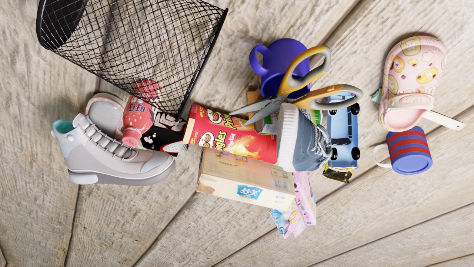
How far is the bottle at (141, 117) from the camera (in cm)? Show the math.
Edges: (151, 79), (129, 146)
True size across the line of sight ≈ 13.7 cm
Apparent size = sqrt((151 - 129)^2 + (146 - 79)^2) = 71 px
Focal length ≈ 340 px
Distance from the camera = focal length * true size / apparent size = 340 * 13.7 / 71 = 65.6 cm
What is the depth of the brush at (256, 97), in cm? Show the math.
Edges: (258, 75), (248, 118)
True size across the line of sight ≈ 8.8 cm
Apparent size = sqrt((258 - 248)^2 + (118 - 75)^2) = 44 px
Distance from the camera = focal length * true size / apparent size = 340 * 8.8 / 44 = 68.0 cm
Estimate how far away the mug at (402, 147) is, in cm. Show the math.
Edges: (372, 153), (430, 153)
True size across the line of sight ≈ 12.3 cm
Apparent size = 430 - 372 = 58 px
Distance from the camera = focal length * true size / apparent size = 340 * 12.3 / 58 = 72.1 cm
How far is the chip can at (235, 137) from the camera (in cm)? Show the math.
Edges: (186, 122), (276, 143)
True size across the line of sight ≈ 19.7 cm
Apparent size = sqrt((276 - 186)^2 + (143 - 122)^2) = 92 px
Distance from the camera = focal length * true size / apparent size = 340 * 19.7 / 92 = 72.8 cm
